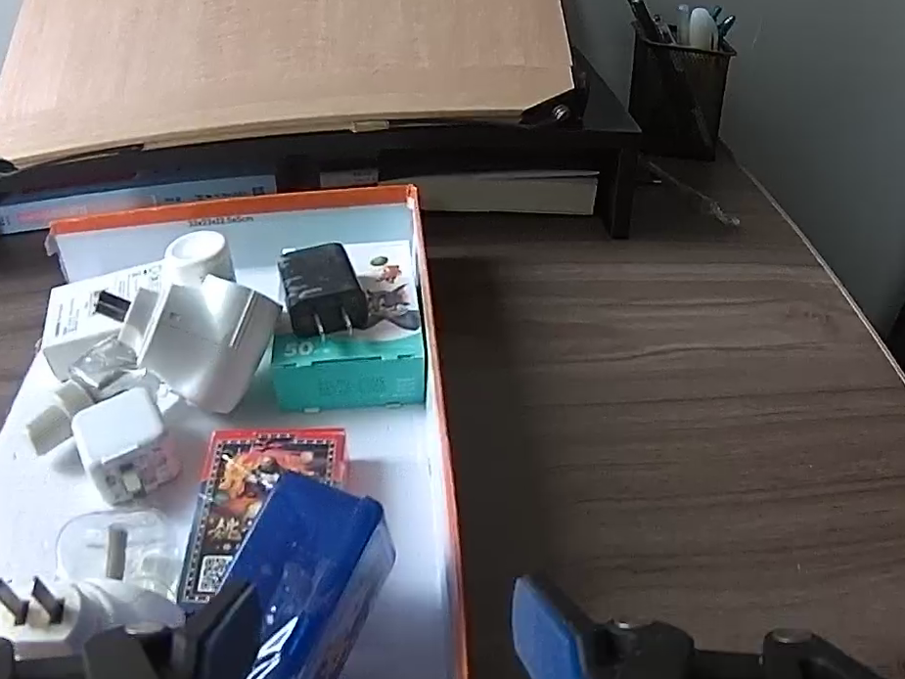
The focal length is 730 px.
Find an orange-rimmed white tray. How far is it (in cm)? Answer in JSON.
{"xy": [432, 419], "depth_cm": 29.0}
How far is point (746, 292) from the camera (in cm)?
40.1
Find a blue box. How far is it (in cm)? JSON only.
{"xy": [312, 594], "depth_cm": 19.0}
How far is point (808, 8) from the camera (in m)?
0.50
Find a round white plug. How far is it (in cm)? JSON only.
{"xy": [67, 604], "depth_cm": 19.4}
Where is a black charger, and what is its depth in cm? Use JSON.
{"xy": [322, 291], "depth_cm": 32.3}
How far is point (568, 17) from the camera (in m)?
0.54
